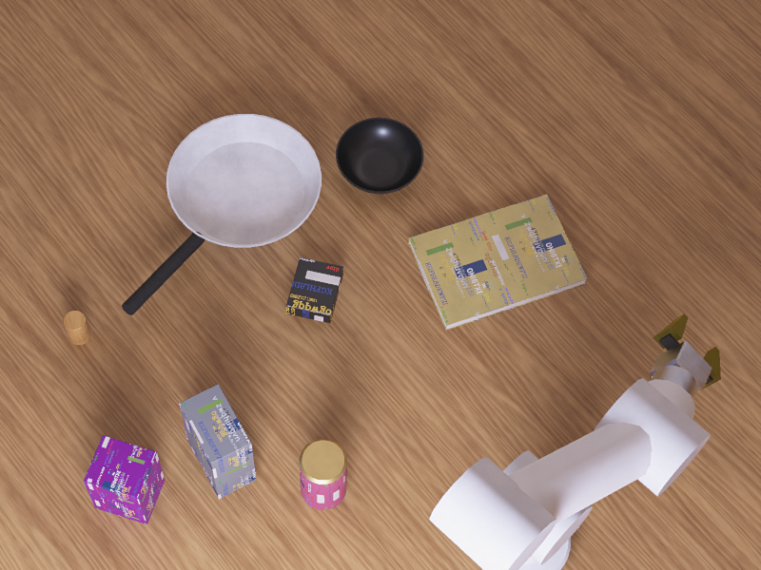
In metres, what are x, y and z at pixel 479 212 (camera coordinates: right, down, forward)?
(0.156, -0.114, 2.420)

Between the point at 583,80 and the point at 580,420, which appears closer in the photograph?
the point at 580,420

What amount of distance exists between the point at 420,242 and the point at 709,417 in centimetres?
50.7

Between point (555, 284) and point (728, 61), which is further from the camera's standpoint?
point (728, 61)

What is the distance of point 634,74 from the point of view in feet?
8.348

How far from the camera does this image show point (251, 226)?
2392 millimetres

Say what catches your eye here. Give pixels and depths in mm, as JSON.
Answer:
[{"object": "pan", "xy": [236, 188], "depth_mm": 2421}, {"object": "cylinder", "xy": [76, 327], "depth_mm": 2252}]

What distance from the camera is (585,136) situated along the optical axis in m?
2.488

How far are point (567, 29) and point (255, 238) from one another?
65.1cm

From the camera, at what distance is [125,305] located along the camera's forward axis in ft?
7.385

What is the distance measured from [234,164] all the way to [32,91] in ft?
1.176

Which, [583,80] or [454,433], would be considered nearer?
[454,433]

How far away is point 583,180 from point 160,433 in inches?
30.69

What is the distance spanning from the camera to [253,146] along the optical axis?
2.456 metres

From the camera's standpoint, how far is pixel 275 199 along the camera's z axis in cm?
241.4

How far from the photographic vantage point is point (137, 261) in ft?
7.755

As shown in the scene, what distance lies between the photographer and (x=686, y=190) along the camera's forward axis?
8.035ft

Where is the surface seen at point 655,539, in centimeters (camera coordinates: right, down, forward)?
(39.2, 36.3, 219.2)
